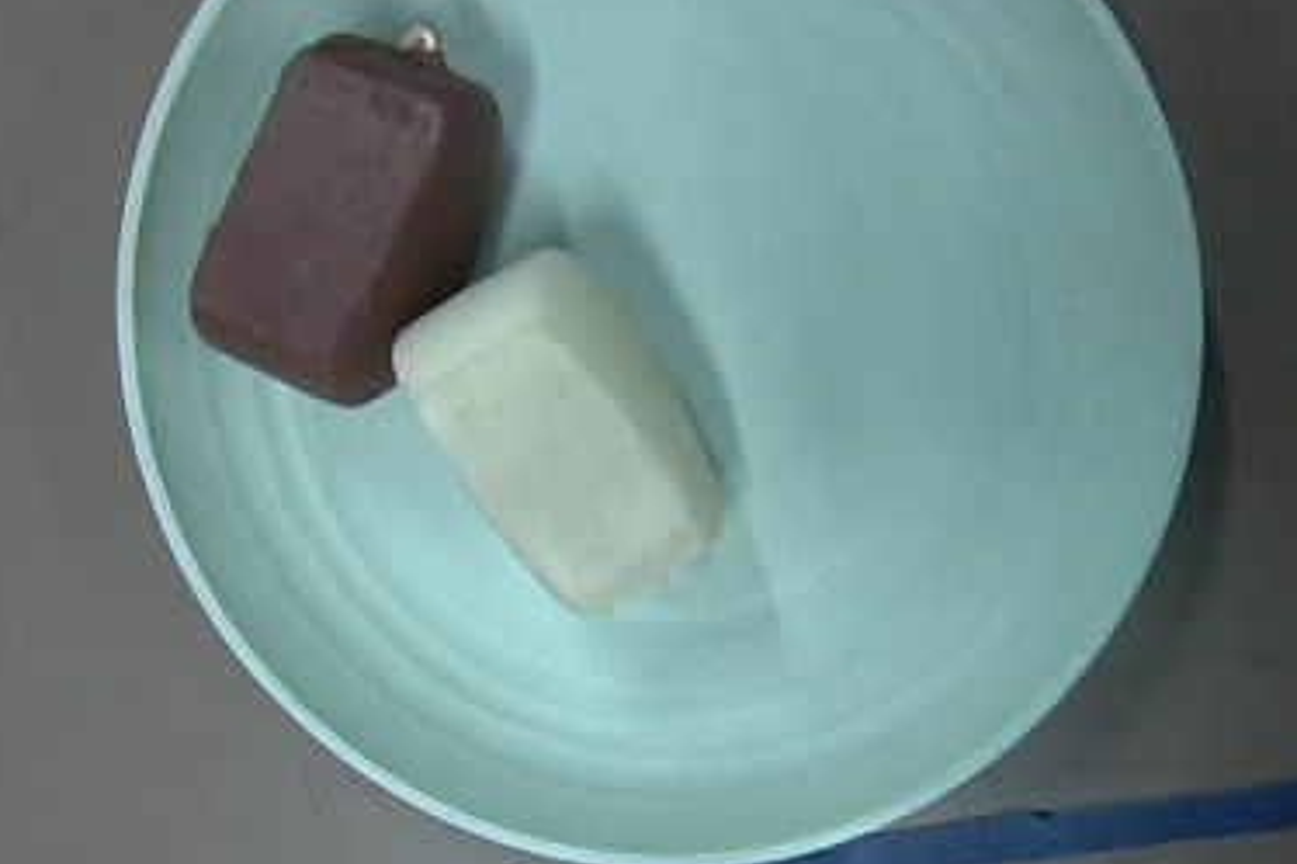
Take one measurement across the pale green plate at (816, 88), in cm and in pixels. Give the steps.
Actual size: about 19.8 cm
Edges: (119, 314), (1198, 314)
Size in the image = 1198 - 119 = 1079 px
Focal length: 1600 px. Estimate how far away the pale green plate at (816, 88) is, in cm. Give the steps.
Depth = focal length * actual size / size in the image = 1600 * 19.8 / 1079 = 29.4 cm
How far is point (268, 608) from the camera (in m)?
0.314
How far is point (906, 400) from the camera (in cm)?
31.2
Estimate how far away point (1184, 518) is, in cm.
31.4
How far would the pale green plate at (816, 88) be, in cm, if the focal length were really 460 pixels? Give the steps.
Depth = focal length * actual size / size in the image = 460 * 19.8 / 1079 = 8.4 cm
